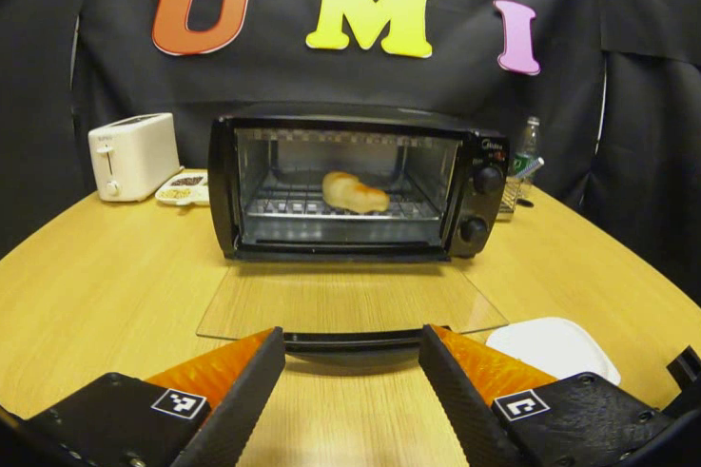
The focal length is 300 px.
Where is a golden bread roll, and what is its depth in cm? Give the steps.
Pixel: (356, 193)
Opposite edges: (321, 185), (388, 204)
Size in the image = √((388 - 321)² + (204 - 185)²) = 70 px
Real size ≈ 8.3 cm
Distance from the camera = focal length · real size / size in the image = 300 · 8.3 / 70 = 35.6 cm
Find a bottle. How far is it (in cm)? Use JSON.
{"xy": [526, 145], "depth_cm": 60.3}
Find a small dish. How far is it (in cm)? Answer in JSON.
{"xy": [184, 186], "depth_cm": 50.3}
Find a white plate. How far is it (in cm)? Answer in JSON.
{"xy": [553, 347], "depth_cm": 21.3}
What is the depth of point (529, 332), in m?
0.237
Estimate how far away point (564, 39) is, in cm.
69.3
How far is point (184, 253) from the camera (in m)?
0.337
